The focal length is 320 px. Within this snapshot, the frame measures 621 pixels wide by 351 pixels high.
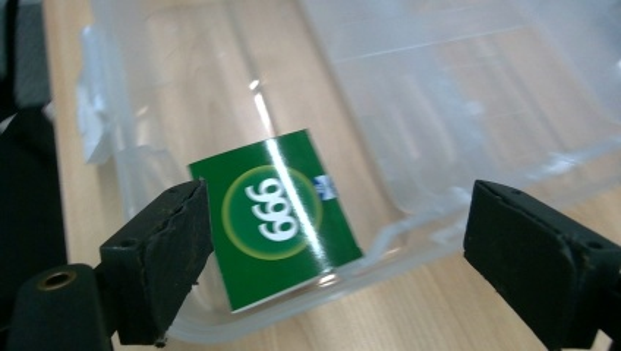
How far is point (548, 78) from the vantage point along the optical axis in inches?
14.48

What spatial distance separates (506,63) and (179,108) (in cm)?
36.4

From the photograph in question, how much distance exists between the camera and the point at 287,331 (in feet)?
0.759

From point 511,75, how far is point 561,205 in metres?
0.156

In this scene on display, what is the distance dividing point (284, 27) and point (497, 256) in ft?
1.093

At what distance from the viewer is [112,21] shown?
12.74 inches

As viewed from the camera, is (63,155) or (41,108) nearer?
(63,155)

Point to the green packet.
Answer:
(276, 215)

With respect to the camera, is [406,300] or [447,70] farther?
[447,70]

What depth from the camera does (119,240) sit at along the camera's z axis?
6.4 cm

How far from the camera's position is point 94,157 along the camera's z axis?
197mm

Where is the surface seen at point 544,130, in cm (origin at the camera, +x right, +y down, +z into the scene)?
(24.9, -4.7, 33.6)

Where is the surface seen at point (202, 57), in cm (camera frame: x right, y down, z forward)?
(-10.8, -11.8, 31.9)

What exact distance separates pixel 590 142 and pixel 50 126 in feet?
1.864

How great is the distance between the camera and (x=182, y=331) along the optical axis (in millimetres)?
223

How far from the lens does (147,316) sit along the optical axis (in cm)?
6.5

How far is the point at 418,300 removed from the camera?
0.251 m

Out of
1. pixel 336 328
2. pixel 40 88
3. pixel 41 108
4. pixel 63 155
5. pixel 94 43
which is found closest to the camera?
pixel 336 328

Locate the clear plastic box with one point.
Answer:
(438, 66)
